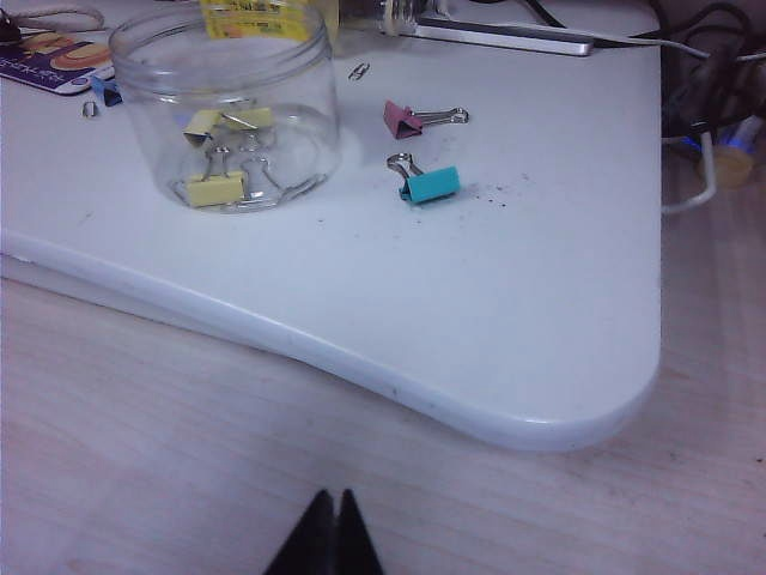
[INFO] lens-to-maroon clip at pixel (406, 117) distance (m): 0.309
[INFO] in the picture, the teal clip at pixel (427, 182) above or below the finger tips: above
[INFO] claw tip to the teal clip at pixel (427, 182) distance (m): 0.183
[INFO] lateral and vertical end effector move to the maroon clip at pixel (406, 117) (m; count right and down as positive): +0.013, -0.001
